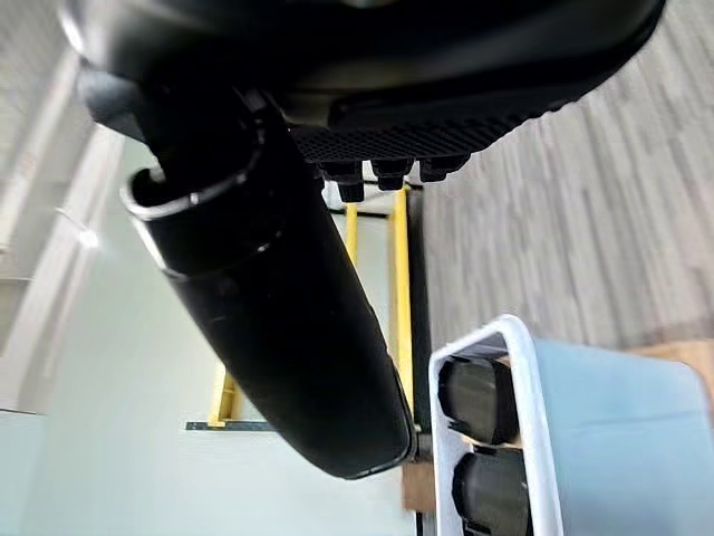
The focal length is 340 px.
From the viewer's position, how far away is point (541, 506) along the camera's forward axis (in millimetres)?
358

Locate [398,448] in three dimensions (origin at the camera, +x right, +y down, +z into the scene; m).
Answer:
(0.010, 0.041, 0.081)

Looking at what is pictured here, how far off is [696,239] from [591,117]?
0.465 m

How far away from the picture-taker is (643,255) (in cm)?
77.8

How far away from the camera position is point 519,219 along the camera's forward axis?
127.7cm

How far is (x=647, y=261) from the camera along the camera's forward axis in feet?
2.522

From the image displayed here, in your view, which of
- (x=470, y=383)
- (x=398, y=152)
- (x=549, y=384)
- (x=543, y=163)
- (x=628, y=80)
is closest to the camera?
(x=398, y=152)

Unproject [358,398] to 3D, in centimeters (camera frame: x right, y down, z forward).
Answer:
(0.1, 2.5, 6.9)

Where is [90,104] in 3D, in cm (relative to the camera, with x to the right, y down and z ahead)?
(-3.7, -2.4, 4.6)

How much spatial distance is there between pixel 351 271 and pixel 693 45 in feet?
3.407

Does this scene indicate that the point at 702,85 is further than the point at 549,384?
Yes

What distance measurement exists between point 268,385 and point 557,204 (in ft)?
4.020

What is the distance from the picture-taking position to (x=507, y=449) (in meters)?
0.545

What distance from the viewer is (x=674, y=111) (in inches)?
28.15

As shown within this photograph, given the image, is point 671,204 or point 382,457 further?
point 671,204

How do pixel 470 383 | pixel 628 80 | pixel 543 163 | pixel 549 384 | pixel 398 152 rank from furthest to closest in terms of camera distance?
pixel 543 163 → pixel 628 80 → pixel 470 383 → pixel 549 384 → pixel 398 152

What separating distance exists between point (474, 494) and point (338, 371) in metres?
0.708

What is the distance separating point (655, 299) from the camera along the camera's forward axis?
2.444 feet

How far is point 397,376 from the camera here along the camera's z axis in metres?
0.083

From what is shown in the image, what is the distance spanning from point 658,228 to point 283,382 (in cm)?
97.8

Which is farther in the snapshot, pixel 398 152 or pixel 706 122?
pixel 706 122

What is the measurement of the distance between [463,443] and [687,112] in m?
0.838

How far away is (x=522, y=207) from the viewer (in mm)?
1256
